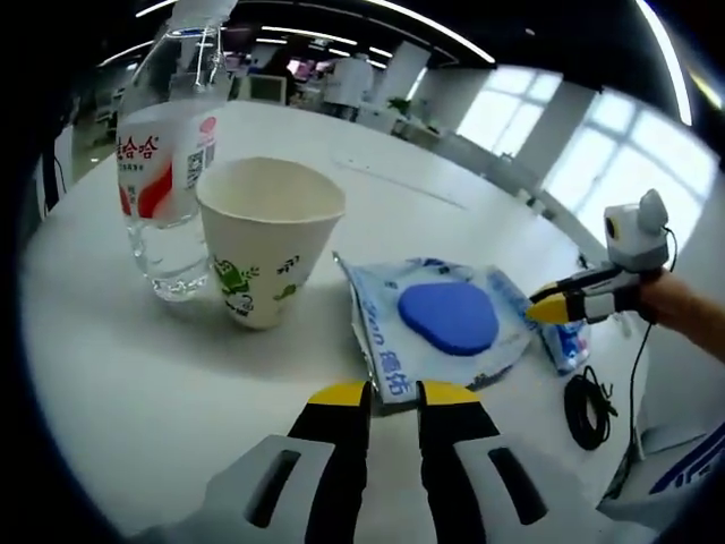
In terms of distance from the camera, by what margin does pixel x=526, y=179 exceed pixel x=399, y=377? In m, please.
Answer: 1.92
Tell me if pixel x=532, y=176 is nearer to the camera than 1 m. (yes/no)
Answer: No
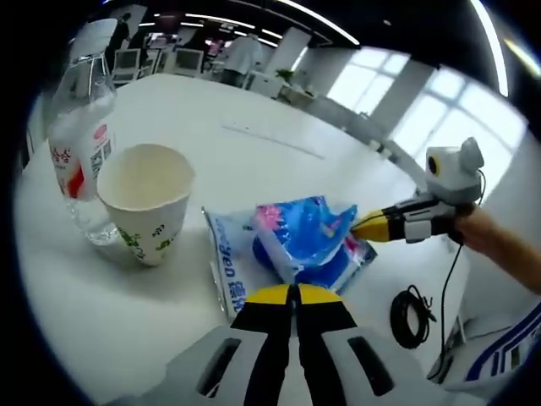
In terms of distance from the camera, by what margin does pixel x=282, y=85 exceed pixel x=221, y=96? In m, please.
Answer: 2.23
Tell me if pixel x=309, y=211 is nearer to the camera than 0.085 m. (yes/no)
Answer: No
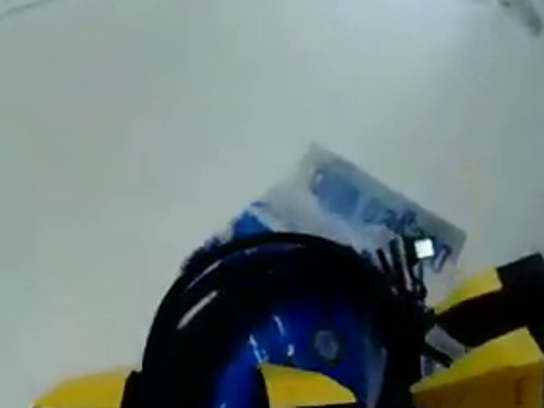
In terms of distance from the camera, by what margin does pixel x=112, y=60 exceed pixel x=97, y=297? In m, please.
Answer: 0.07
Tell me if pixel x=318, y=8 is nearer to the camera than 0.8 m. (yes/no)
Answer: Yes
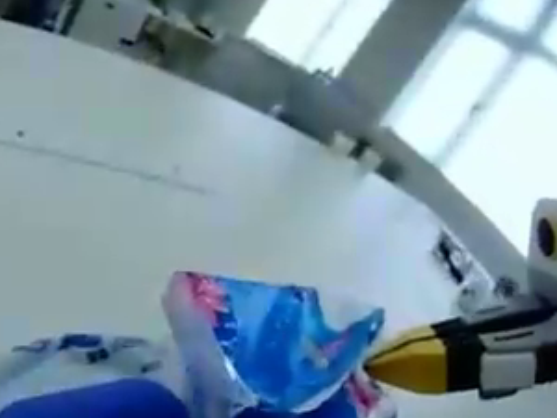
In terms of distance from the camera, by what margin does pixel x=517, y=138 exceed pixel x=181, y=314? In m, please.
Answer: 1.96
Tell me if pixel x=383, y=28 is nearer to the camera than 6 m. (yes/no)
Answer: Yes
